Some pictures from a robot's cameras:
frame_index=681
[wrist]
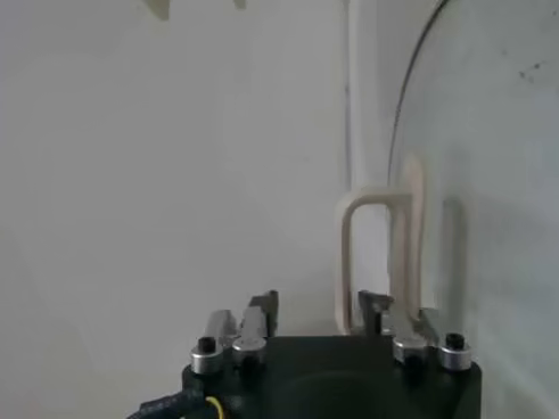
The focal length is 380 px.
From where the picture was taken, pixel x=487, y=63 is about 17.4 cm away.
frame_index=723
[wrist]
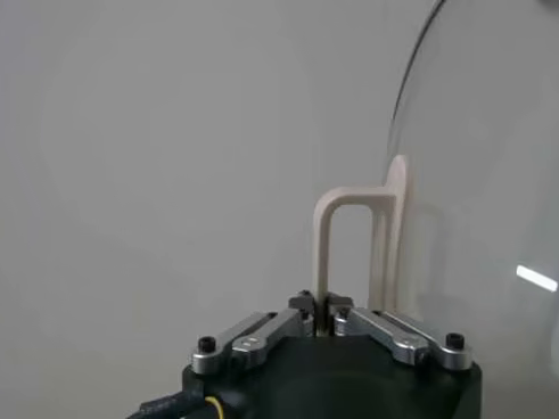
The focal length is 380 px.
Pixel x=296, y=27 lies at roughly 54.0 cm from the camera.
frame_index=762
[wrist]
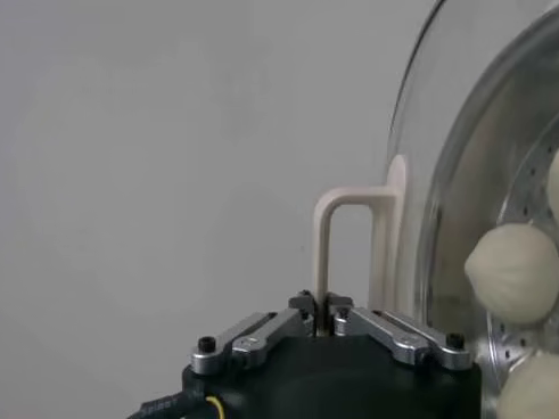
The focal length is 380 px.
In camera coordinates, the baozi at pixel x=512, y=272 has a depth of 26.4 cm.
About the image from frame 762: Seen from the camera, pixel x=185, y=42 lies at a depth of 51.8 cm.
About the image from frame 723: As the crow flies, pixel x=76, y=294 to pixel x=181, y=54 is 48.0 cm.
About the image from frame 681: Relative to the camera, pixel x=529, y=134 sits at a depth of 14.7 cm.
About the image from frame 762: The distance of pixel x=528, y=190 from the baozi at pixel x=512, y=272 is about 8.0 cm.
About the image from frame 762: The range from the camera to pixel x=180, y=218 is 55.5 cm.
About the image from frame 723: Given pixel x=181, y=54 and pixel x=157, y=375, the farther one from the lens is pixel x=157, y=375.
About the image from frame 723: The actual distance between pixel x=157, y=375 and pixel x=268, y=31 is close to 64.4 cm.
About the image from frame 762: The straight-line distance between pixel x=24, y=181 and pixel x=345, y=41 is 49.6 cm.
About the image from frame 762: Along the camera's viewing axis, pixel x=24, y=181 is 55.3 cm out.
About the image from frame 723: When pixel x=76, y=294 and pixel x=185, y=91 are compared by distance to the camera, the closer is pixel x=185, y=91.
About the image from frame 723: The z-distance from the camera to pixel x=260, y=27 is 55.1 cm.
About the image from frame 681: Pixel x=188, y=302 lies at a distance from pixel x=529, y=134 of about 62.6 cm.
